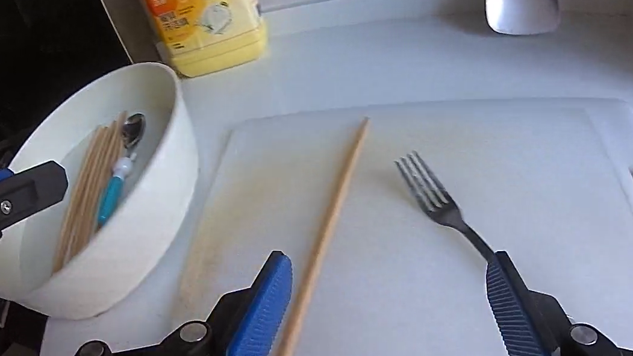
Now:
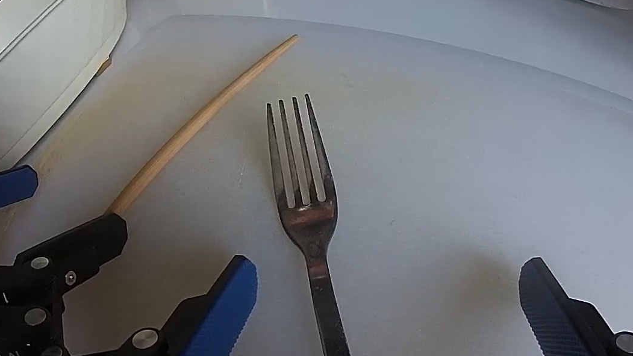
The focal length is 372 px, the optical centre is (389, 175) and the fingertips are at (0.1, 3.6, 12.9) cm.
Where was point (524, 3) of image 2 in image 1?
[476, 50]
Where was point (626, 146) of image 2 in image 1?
[577, 129]
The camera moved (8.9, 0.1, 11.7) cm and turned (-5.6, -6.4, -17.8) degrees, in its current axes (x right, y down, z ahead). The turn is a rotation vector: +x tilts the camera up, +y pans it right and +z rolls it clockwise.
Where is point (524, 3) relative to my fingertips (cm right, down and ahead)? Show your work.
Match in image 1: (476, 50)
Lens distortion: too large to triangulate
Estimated depth ≈ 25.3 cm
Right of the camera ≈ 10.5 cm
Down from the camera ≈ -13.4 cm
Offset = (right, down, depth) - fingertips = (10.5, -13.4, 25.3) - (0.1, 3.6, 12.9) = (10.4, -17.0, 12.4) cm
Would the fingertips close on that exact spot? no
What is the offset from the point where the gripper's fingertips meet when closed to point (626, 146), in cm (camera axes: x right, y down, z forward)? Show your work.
Match in image 1: (577, 129)
Lens distortion: noticeable, but triangulation still works here
Corrected for the turn = (577, 129) rotated by (5.6, 6.4, 17.8) degrees = (646, 159)
Shift in x = 646 - 626 = 20 px
Pixels from centre = 646 - 389 = 257 px
Depth = (focal length * move right - pixels from centre * move ahead) / shift = (372 * 8.9 - 257 * 11.7) / 20 = (3310.8 - 3006.9) / 20 = 303.9 / 20 = 15.2 cm
Right of the camera ≈ 11.3 cm
Down from the camera ≈ -1.4 cm
Offset = (right, down, depth) - fingertips = (11.3, -1.4, 15.2) - (0.1, 3.6, 12.9) = (11.2, -5.0, 2.3) cm
Would the fingertips close on that exact spot? no
